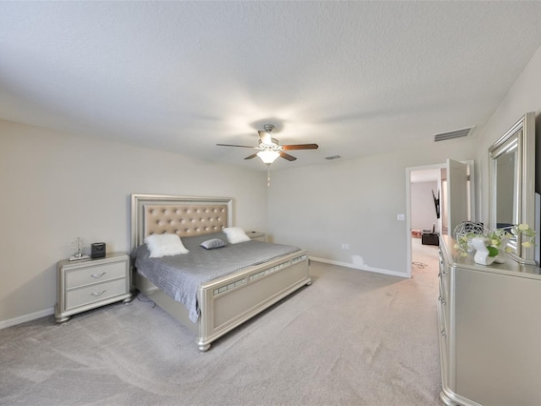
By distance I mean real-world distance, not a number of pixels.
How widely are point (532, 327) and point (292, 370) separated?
153 centimetres

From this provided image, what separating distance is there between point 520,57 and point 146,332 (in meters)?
3.86

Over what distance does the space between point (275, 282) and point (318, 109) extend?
2145 millimetres

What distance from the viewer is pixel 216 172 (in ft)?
14.2

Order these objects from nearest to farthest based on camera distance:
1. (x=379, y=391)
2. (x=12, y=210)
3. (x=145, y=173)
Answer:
(x=379, y=391), (x=12, y=210), (x=145, y=173)

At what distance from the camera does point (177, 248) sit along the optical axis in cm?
301

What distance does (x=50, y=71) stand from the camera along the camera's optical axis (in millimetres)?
1520

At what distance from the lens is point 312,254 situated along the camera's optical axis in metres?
4.76

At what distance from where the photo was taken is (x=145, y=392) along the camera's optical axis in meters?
1.51

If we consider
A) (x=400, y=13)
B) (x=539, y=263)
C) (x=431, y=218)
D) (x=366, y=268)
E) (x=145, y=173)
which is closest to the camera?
(x=400, y=13)

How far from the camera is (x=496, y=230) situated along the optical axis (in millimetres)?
1657

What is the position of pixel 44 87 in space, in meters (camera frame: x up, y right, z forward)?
(0.92, -1.79, 1.72)

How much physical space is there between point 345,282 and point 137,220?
345 cm

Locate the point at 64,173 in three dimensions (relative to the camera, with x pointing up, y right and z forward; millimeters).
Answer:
(368, -2584, 2704)

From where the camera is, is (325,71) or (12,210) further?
(12,210)

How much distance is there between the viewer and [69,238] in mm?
2735

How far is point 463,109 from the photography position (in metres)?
1.99

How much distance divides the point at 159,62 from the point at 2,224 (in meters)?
2.63

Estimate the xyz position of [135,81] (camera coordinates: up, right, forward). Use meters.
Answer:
(0.93, -1.02, 1.62)

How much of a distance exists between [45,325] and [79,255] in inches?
29.8

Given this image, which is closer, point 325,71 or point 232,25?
point 232,25

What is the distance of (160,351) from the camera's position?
1926 mm
